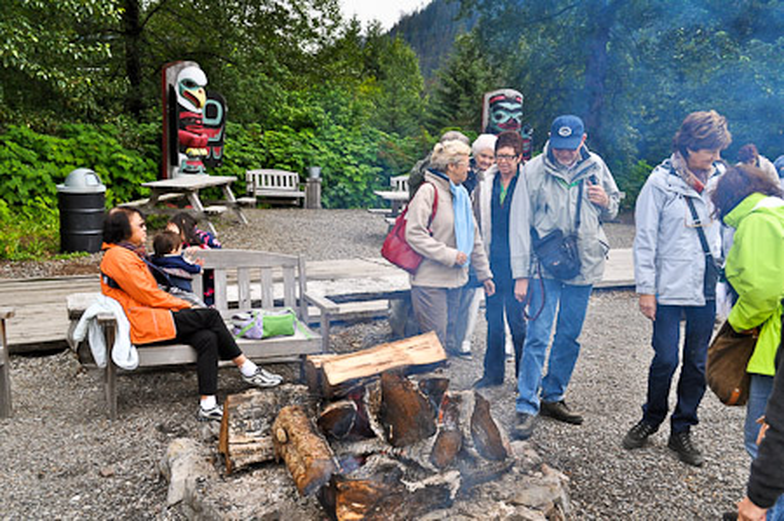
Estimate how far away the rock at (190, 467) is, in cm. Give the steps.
Edge pixels: (178, 437), (178, 503)
True size: about 29.6 cm
Size in the image = 503 - 437 = 66 px
Focal length: about 620 px
Depth = focal length * true size / size in the image = 620 * 29.6 / 66 = 278.1 cm
